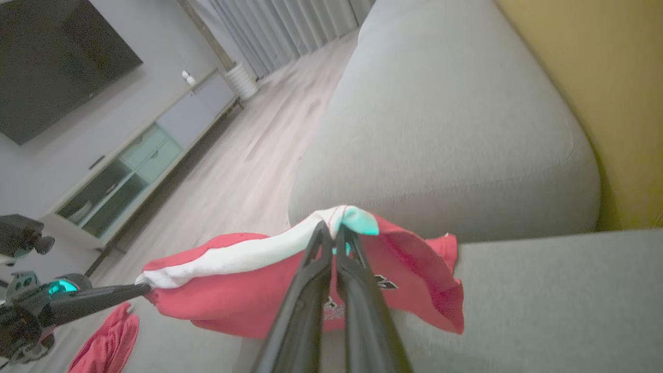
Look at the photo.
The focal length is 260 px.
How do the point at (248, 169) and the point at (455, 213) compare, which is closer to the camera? Weighing the point at (248, 169) against the point at (455, 213) for camera distance, the nearer is the point at (455, 213).
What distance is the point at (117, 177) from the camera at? The camera is separated from the point at (117, 177) by 1.87 metres.
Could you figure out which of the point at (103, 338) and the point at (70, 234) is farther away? Between the point at (70, 234) and the point at (103, 338), the one that lies farther from the camera is the point at (70, 234).
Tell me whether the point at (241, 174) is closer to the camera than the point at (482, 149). Nope.
